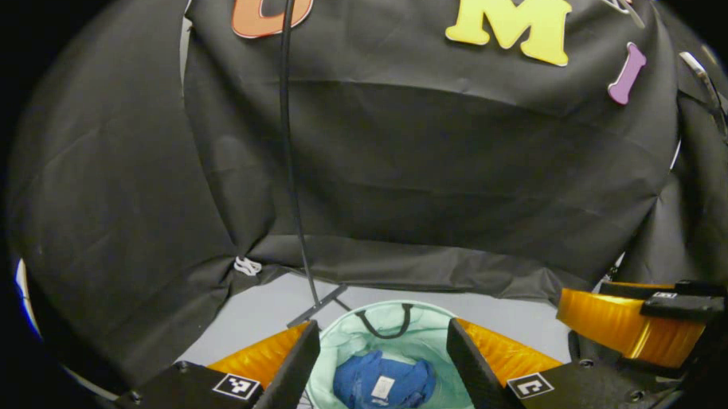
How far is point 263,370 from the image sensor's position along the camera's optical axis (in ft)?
0.274

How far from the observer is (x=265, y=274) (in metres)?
1.027

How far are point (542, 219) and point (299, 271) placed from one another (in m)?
0.981

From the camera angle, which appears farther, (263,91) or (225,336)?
(225,336)

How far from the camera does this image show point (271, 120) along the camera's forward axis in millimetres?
666

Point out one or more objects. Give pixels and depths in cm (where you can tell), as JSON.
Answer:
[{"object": "pale green laundry hamper", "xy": [325, 370]}, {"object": "grey floor", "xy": [261, 310], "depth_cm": 91.9}, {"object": "blue clothes", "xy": [382, 386]}]

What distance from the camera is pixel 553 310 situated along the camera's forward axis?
0.899m

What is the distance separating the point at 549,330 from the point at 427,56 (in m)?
1.341

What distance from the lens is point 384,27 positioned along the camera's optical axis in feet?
1.540

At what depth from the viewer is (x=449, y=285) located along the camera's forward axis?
96.0cm

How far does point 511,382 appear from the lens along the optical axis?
60mm

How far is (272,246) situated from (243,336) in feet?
1.505

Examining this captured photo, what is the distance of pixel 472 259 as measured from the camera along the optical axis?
0.917 meters

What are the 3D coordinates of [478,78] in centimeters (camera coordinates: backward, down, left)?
(-50.3, -35.4, -26.6)

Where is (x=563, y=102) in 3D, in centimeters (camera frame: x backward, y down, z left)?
(-47.3, -32.5, -52.0)

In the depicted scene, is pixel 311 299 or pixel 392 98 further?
pixel 311 299

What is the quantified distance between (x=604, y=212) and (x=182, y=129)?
1.434m

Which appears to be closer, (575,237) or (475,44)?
(475,44)
